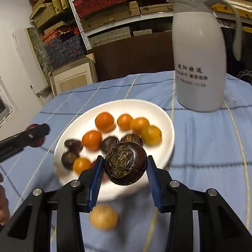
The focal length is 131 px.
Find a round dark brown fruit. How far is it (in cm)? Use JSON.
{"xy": [125, 166], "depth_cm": 10.7}
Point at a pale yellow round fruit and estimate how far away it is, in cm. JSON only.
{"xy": [104, 216], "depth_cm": 14.6}
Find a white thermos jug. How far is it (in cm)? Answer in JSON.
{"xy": [199, 51], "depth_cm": 20.0}
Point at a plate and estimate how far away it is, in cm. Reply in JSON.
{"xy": [165, 117], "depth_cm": 25.6}
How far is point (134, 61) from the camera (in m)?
1.00
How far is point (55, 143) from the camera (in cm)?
34.6
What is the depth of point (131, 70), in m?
1.06
